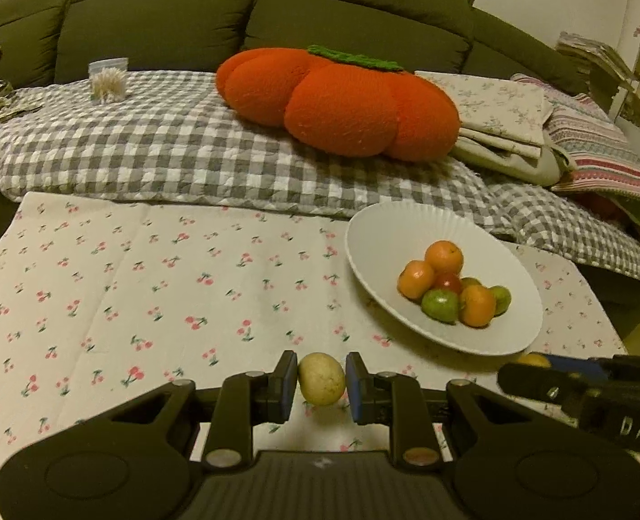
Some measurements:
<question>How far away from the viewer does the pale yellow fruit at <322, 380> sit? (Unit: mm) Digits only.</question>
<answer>143</answer>
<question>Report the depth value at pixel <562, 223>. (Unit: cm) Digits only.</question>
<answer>46.5</answer>
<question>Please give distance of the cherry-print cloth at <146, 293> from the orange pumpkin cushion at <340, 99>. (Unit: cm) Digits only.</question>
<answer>27.4</answer>
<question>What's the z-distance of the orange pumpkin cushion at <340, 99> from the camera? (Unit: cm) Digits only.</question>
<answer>33.6</answer>
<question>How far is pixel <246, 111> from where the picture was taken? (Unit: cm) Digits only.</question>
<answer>37.1</answer>
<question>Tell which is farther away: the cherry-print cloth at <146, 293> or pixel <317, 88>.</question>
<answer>pixel <317, 88></answer>
